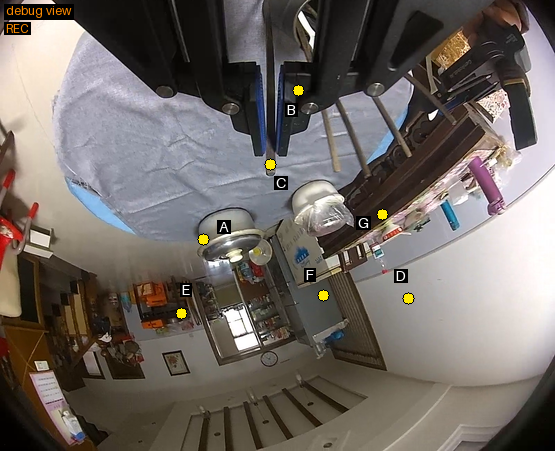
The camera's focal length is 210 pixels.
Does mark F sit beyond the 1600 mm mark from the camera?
yes
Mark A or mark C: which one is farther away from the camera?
mark A
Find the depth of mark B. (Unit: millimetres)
70
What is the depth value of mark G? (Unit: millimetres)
712
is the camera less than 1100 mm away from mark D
no
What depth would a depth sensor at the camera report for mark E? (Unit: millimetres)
3499
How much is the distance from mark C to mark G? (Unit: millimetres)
709
